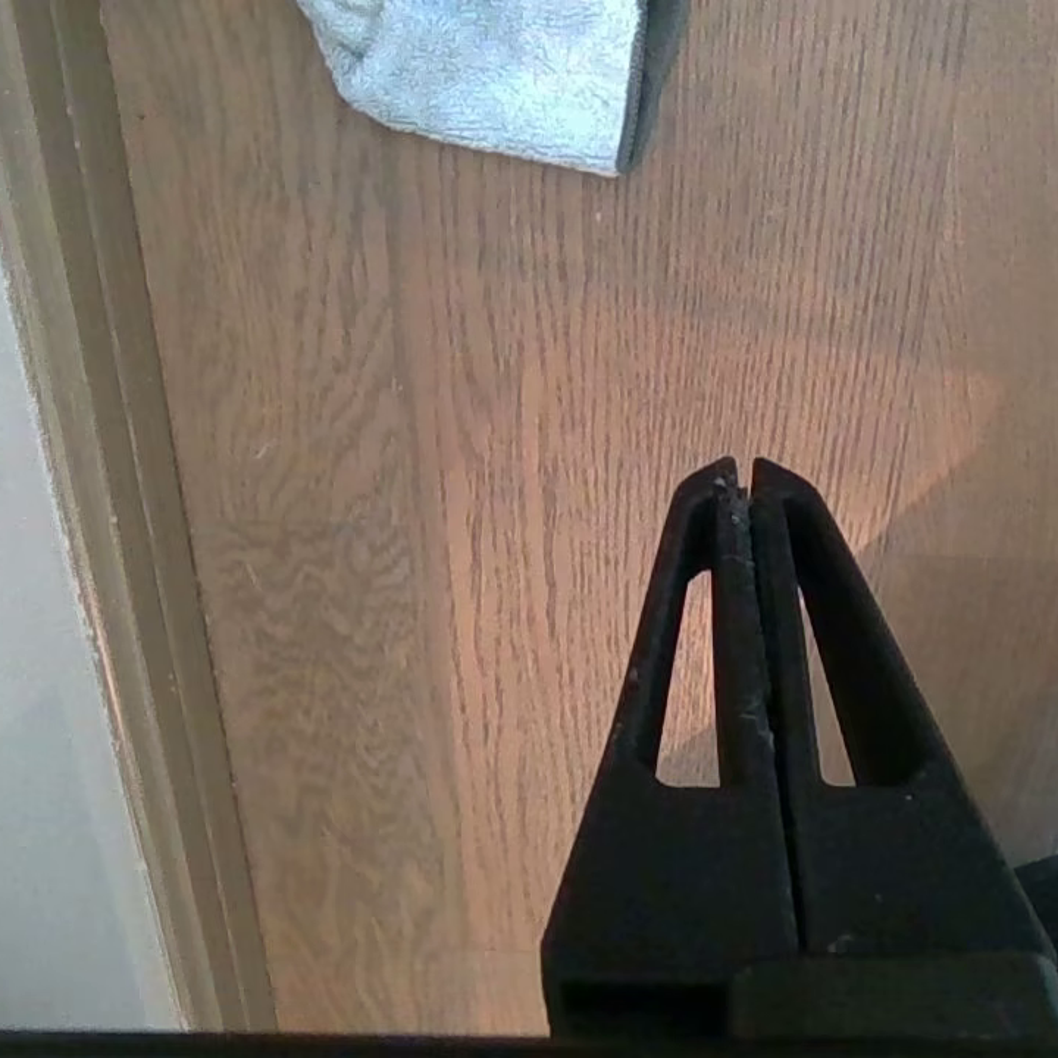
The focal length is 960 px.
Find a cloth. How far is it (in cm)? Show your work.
Position in the image: (494, 75)
Edges: (338, 88), (641, 88)
Apparent size = 641 - 338 = 303 px
Actual size ≈ 12.7 cm
Distance = focal length × actual size / apparent size = 960 × 12.7 / 303 = 40.2 cm
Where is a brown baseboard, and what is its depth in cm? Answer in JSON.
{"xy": [194, 861], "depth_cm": 54.0}
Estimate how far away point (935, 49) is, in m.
0.412
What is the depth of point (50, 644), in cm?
42.7
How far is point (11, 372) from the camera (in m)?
0.388
